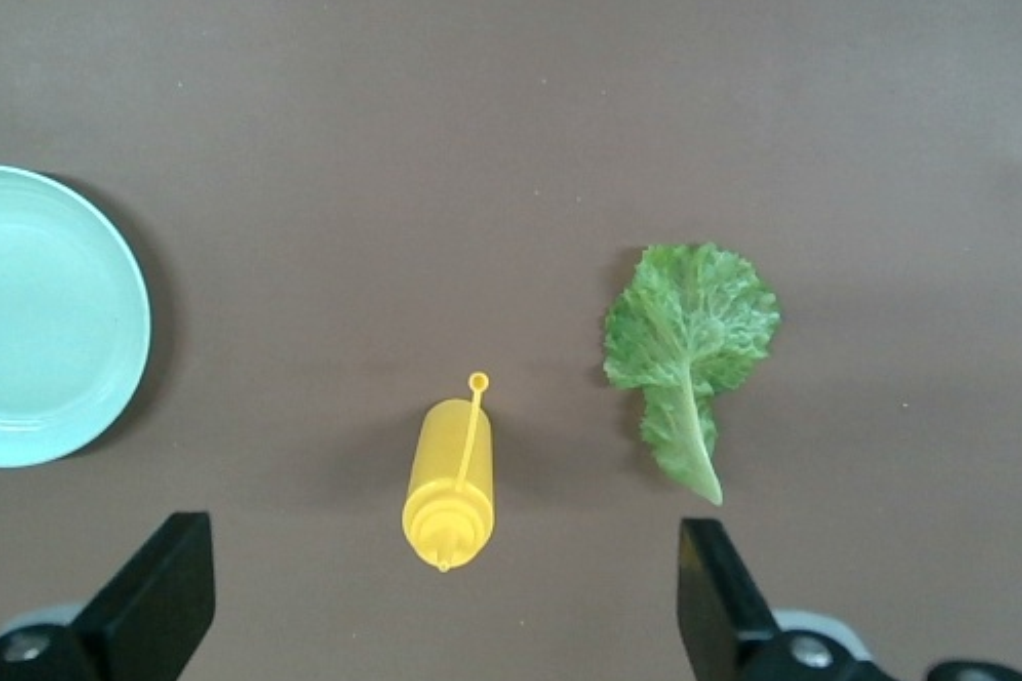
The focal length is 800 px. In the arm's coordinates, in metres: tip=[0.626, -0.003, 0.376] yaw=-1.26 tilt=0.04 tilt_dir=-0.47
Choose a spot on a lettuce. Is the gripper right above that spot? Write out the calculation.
Lettuce: pixel (694, 321)
Where the gripper would land: (469, 286)
Error right in the image ~ 0.150 m
Error up in the image ~ -0.024 m
Image right, in the arm's axes = (cos(yaw), sin(yaw)) = (cos(-1.26), sin(-1.26)) = (0.306, -0.952)
Image up, in the arm's axes = (-sin(yaw), cos(yaw)) = (0.952, 0.306)
Move = error right * image right + error up * image up = 0.150 * (0.306, -0.952) + (-0.024) * (0.952, 0.306) = (0.023, -0.150) m
Goal = tip + move = (0.626, -0.003) + (0.023, -0.150) = (0.649, -0.153) m
Distance to move = sqrt(0.023**2 + (-0.150)**2) = 0.152 m
Lined up (within 0.02 m)? 0.152 >= 0.02, so no
